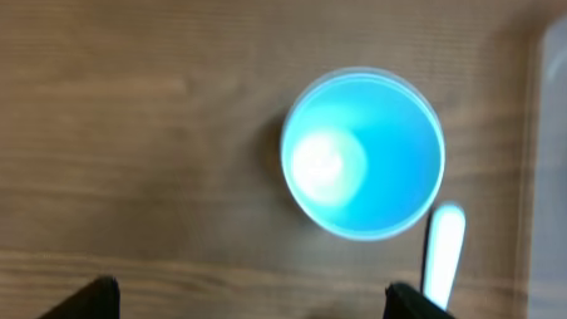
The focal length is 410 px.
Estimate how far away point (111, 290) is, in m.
0.09
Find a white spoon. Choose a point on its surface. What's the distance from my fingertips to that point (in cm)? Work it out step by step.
Where the fingertips would meet: pixel (251, 296), depth ≈ 9.5 cm
White spoon: pixel (447, 224), depth ≈ 26.3 cm
Ahead = object depth − fingertip depth = 26.3 − 9.5 = 16.8 cm
Right of the fingertips ≈ 12.5 cm
Down from the fingertips ≈ 1.3 cm
Distance = √(ahead² + right² + down²) = √(16.8² + 12.5² + 1.3²) = 21.0 cm
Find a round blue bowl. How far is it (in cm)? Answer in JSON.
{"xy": [363, 148], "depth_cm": 26.3}
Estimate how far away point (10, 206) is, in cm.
26.7
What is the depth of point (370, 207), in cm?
22.7
